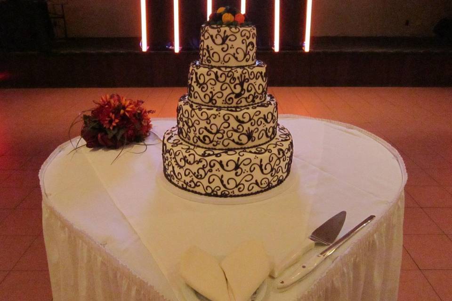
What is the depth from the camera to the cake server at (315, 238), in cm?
101.9
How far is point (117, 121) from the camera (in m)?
1.632
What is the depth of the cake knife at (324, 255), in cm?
93.4
